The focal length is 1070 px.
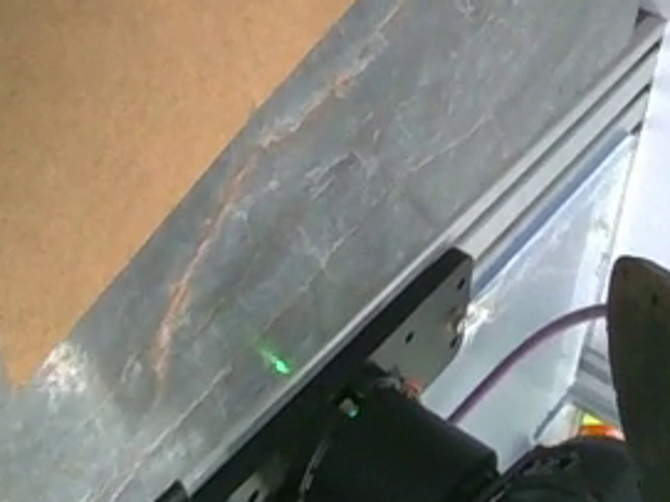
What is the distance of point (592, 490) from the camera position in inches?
14.74

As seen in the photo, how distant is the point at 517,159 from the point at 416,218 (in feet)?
0.286

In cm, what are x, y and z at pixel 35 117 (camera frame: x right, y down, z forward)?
(-6.1, -2.8, 21.6)

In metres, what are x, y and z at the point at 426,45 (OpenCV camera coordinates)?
(0.032, -0.073, 0.374)

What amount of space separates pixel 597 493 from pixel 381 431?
0.275 feet

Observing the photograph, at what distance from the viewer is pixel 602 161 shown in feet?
1.978

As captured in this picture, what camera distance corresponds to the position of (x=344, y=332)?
0.430 meters

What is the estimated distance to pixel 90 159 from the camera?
9.37 inches

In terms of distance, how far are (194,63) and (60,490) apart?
0.137m

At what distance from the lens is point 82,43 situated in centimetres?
21.7

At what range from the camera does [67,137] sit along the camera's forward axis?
0.744 ft

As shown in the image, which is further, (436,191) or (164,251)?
(436,191)

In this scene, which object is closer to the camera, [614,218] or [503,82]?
[503,82]

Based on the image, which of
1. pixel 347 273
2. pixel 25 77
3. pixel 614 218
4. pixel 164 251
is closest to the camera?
pixel 25 77

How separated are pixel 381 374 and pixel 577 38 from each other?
0.598ft

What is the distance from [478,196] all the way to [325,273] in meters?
0.118

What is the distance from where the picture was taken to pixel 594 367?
78.1cm

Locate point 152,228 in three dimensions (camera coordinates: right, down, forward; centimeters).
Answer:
(-5.0, -0.6, 28.8)

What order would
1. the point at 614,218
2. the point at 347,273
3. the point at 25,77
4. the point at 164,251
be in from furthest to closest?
the point at 614,218
the point at 347,273
the point at 164,251
the point at 25,77

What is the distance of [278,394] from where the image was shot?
1.336ft

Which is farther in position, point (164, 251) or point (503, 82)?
point (503, 82)

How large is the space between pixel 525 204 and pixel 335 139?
20.0 cm

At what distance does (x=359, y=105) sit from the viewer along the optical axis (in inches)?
13.91
